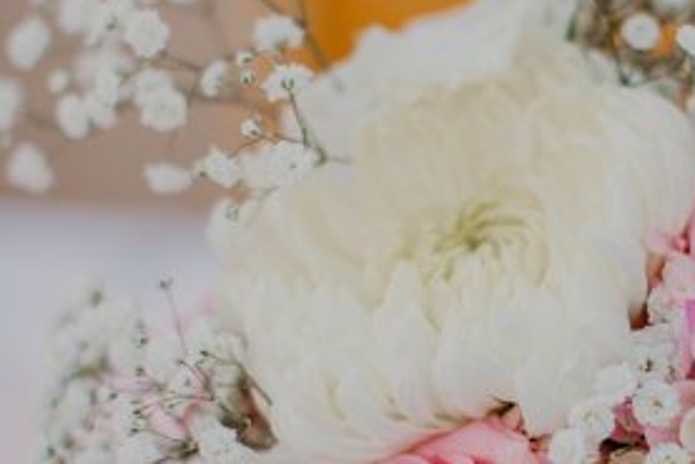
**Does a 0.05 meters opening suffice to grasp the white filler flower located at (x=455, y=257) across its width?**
No.

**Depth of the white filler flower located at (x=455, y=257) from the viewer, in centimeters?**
Seen from the camera, the white filler flower located at (x=455, y=257) lies at a depth of 51.1 centimeters.

